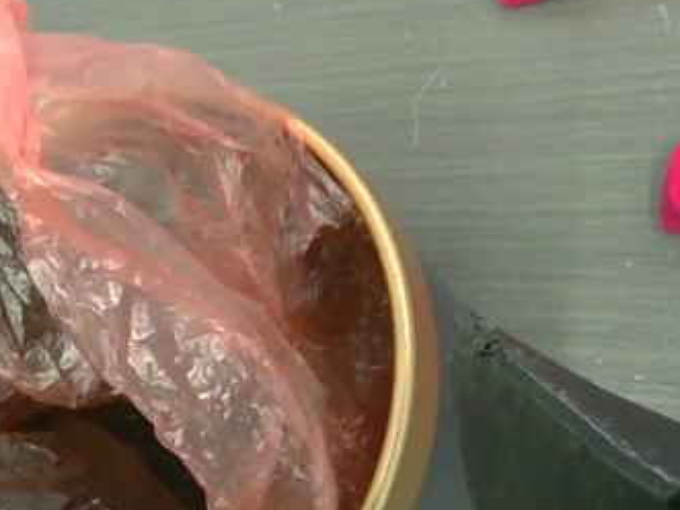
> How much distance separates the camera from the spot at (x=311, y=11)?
I'd estimate 0.656 m.
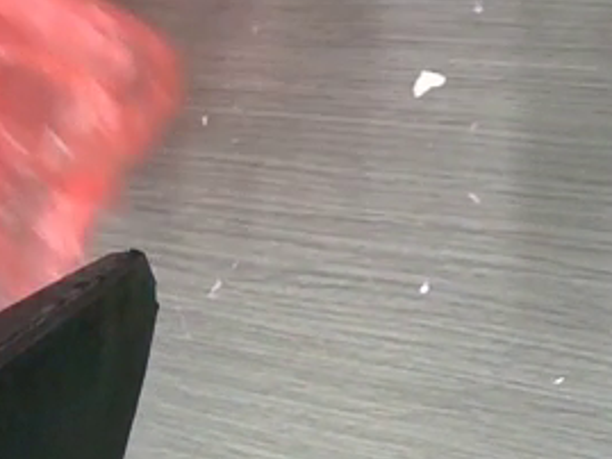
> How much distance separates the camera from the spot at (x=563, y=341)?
I'd estimate 0.284 m.
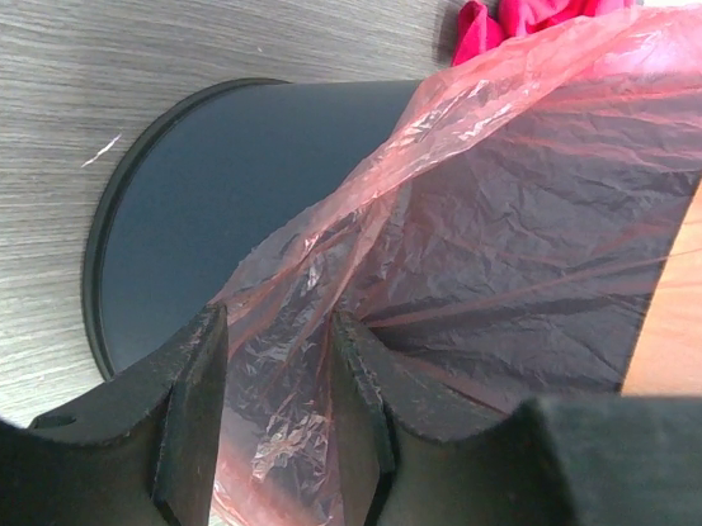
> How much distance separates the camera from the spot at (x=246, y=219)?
I'd estimate 0.194 m.
